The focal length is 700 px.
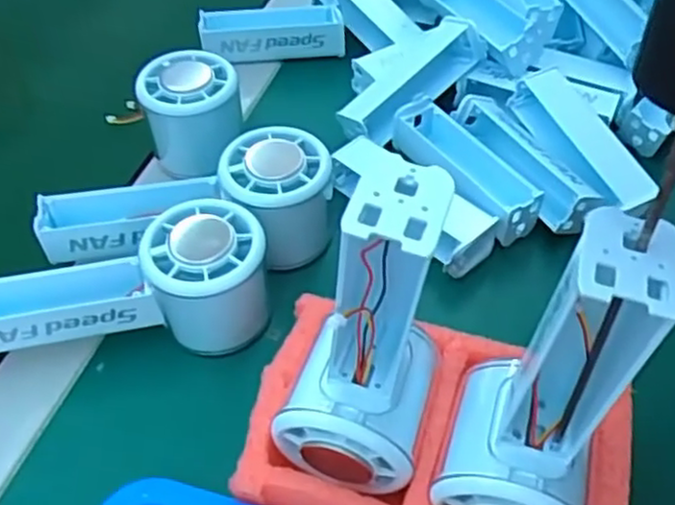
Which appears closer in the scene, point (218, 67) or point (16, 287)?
point (16, 287)

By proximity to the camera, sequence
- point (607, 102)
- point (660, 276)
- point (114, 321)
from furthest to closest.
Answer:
point (607, 102) → point (114, 321) → point (660, 276)

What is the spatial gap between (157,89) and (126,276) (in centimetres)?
12.2

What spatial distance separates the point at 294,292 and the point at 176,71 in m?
0.149

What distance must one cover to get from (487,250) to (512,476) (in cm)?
16.6

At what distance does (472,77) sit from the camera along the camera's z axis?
0.450m

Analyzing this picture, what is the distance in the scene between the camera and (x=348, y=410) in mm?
253

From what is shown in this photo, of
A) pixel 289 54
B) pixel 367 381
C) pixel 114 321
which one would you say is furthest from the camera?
pixel 289 54

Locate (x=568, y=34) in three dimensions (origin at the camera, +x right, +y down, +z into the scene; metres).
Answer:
(0.156, -0.148, 0.472)

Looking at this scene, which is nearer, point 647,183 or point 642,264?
point 642,264

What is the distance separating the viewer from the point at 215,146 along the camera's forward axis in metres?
0.420

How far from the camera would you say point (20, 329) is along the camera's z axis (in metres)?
0.323

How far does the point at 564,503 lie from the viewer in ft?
0.766

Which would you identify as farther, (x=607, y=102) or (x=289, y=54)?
(x=289, y=54)

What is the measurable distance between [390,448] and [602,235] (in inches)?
4.52

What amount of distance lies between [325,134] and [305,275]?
0.155 m

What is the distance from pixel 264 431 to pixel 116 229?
0.467 ft

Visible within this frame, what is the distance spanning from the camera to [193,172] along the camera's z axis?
1.396 ft

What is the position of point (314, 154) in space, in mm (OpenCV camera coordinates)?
(-12, -51, 360)

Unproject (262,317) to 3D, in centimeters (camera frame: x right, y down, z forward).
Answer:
(-3.8, 3.2, 34.8)

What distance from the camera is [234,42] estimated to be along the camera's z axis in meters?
0.492

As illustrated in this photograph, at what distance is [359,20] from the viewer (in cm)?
49.7

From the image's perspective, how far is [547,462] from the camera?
0.784 feet
